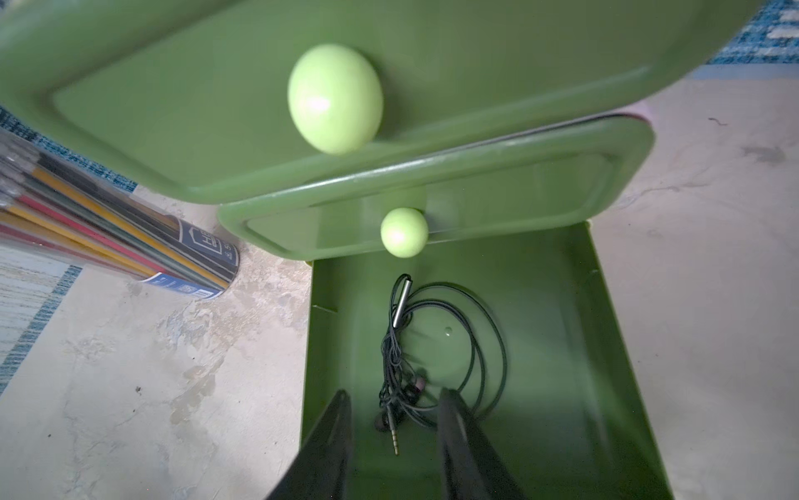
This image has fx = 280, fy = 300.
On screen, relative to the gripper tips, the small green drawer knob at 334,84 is higher.
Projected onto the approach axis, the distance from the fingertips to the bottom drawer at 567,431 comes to 2in.
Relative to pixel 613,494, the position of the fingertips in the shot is higher.
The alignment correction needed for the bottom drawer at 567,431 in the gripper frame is 4in right and 4in down.
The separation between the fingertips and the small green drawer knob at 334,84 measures 4in.
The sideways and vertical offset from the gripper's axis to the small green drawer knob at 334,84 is 1in left and 4in up.
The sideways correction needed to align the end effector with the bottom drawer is 4in right.
